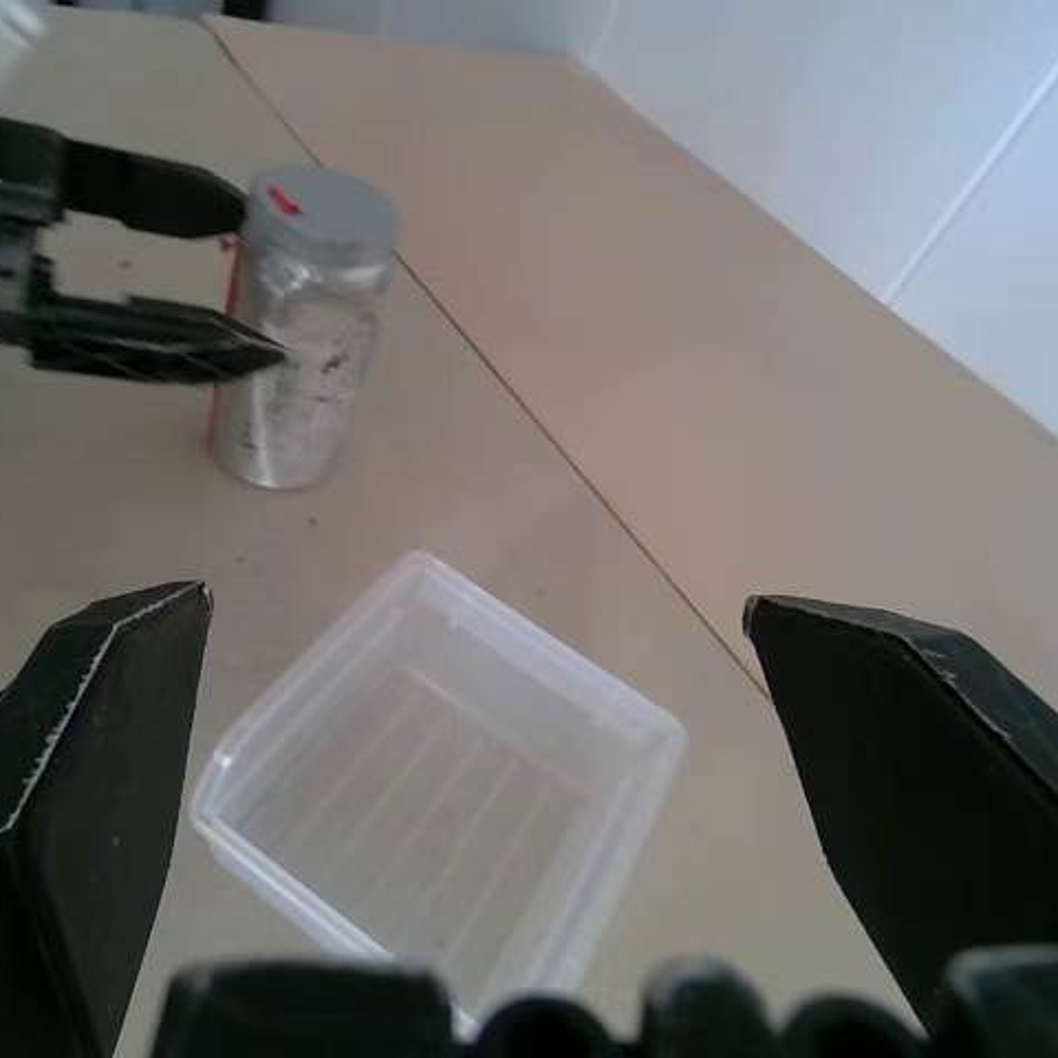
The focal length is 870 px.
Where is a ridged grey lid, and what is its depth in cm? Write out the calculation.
Pixel: (325, 214)
Endpoints: (250, 199), (394, 231)
Span in pixels = √((394 − 250)² + (231 − 199)²) = 148 px
Real span ≈ 4.7 cm
Distance from the camera = focal length × real span / span in pixels = 870 × 4.7 / 148 = 27.6 cm
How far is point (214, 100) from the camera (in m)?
0.58
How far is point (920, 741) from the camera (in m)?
0.07
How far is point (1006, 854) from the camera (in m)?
0.06
